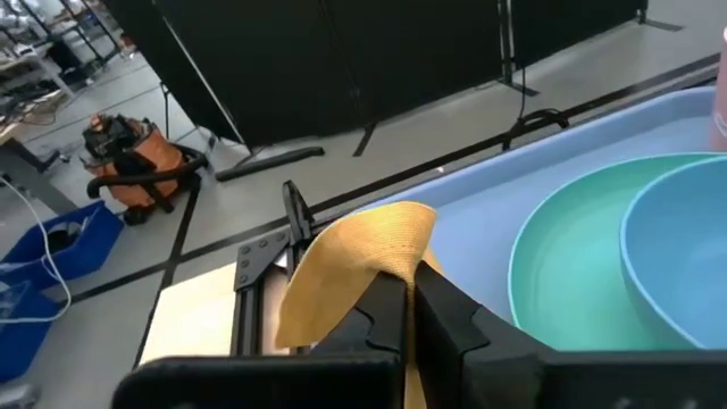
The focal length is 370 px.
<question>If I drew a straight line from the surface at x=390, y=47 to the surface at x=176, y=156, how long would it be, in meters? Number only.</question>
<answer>1.54</answer>
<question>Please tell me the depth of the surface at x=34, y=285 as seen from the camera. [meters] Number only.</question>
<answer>2.21</answer>
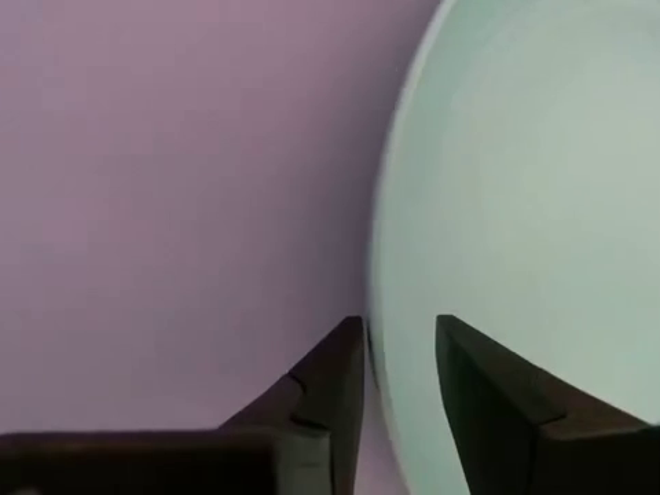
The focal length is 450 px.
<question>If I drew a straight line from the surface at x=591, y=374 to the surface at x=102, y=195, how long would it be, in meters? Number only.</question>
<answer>0.16</answer>
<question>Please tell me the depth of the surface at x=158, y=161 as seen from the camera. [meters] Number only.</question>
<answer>0.11</answer>
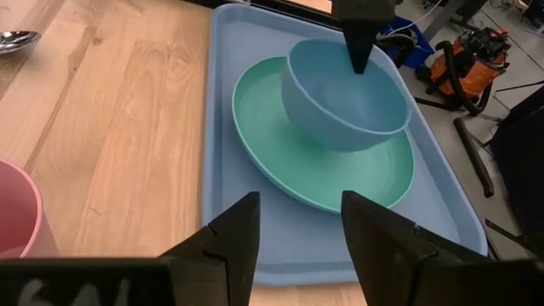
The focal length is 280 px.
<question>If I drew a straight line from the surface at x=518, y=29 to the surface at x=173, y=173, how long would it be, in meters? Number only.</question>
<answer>6.32</answer>
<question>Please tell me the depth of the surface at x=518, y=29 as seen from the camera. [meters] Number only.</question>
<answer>4.54</answer>
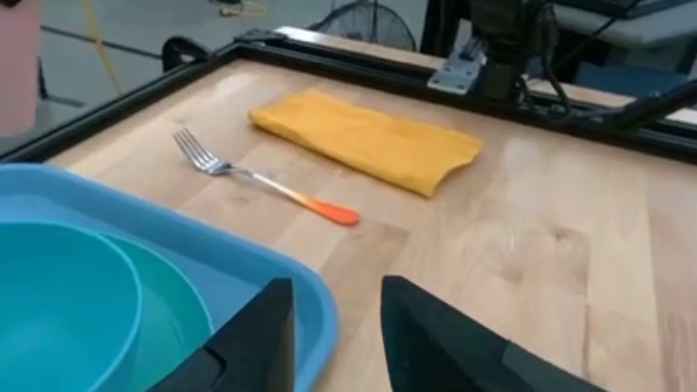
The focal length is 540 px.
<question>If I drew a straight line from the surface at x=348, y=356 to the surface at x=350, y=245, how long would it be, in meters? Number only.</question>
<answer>0.12</answer>
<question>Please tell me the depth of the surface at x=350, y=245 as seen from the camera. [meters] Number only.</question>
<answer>0.45</answer>
